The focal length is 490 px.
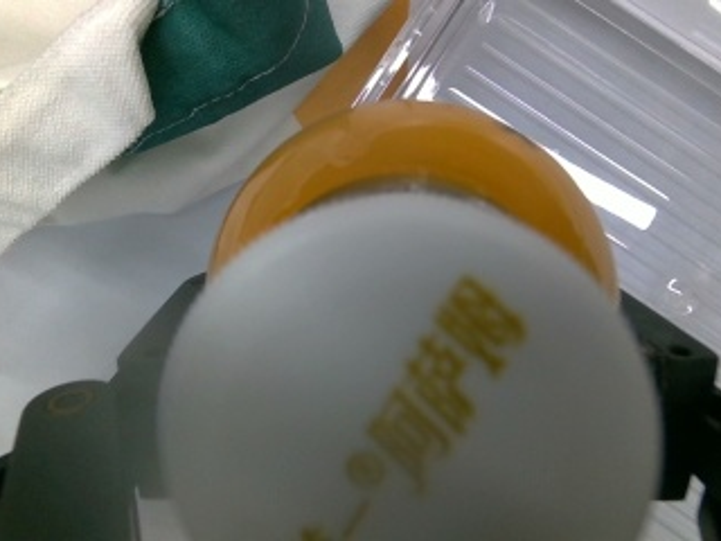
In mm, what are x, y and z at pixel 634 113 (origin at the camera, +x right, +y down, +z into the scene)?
(102, -59, 185)

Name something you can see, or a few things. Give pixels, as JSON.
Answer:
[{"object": "clear plastic tray", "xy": [659, 147]}]

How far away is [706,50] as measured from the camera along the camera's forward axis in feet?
0.590

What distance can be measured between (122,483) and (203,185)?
126 mm

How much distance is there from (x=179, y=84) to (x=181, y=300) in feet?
0.163

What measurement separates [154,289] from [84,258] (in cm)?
3.5

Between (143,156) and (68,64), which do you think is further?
(143,156)

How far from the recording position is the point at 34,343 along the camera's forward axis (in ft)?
0.716

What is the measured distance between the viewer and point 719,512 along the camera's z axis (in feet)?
0.253

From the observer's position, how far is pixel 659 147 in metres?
0.186

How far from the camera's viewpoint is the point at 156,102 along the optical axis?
0.375 feet

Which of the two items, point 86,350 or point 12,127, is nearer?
point 12,127

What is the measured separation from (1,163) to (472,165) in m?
0.101

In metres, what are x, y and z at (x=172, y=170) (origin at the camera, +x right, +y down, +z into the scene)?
(-0.062, -0.033, 0.160)

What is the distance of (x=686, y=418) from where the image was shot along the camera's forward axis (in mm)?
83

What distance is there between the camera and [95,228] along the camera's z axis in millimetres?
210

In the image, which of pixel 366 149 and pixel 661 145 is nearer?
pixel 366 149

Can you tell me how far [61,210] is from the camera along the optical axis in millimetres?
177
